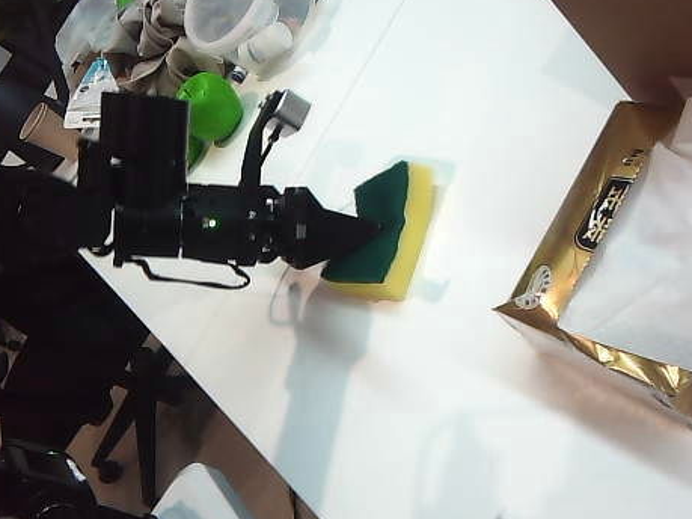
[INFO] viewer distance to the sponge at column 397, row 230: 0.510 metres
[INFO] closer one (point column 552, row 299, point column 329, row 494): Point column 552, row 299
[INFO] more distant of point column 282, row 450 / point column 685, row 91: Point column 282, row 450
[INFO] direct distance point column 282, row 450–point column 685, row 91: 0.356 metres
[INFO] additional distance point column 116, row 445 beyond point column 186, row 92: 1.440 metres
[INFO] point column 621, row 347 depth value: 0.307 metres
